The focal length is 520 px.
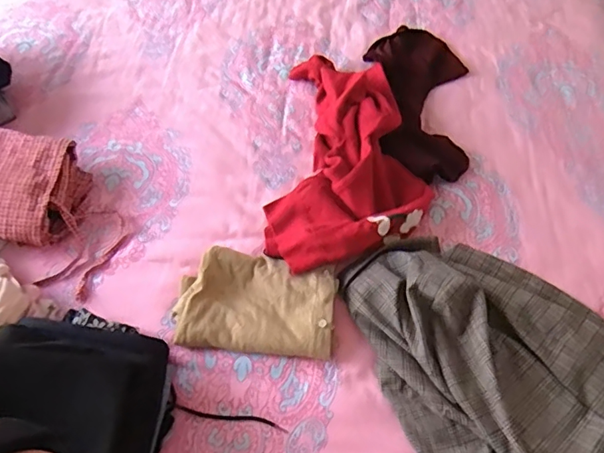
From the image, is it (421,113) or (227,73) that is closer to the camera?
(421,113)

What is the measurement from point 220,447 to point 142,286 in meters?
0.286

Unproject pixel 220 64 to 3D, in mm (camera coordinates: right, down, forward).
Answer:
(-184, -368, 1169)

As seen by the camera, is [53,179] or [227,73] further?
[227,73]

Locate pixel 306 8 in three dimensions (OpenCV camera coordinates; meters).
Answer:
(0.012, -0.543, 1.288)

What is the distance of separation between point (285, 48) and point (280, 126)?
0.245 meters

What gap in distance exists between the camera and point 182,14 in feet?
4.194

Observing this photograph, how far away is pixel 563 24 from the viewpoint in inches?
49.18

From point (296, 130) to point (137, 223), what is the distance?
364 millimetres

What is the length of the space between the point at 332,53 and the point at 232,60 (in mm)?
229

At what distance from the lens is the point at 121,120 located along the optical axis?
1.065 m

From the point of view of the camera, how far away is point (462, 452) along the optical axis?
2.256ft

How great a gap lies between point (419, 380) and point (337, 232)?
25.3cm

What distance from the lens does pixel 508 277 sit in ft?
2.754

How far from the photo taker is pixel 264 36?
4.002 feet

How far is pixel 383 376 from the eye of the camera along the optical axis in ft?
2.464

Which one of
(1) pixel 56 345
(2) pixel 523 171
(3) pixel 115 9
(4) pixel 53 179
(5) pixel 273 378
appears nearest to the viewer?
(1) pixel 56 345

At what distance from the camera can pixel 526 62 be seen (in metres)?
1.166

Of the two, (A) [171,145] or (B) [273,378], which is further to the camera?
(A) [171,145]

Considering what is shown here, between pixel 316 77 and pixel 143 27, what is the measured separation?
486mm

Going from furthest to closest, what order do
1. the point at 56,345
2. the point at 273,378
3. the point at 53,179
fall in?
1. the point at 53,179
2. the point at 273,378
3. the point at 56,345

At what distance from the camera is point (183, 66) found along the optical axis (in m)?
1.164

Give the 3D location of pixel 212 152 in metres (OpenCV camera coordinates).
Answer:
(-0.174, -0.144, 1.003)
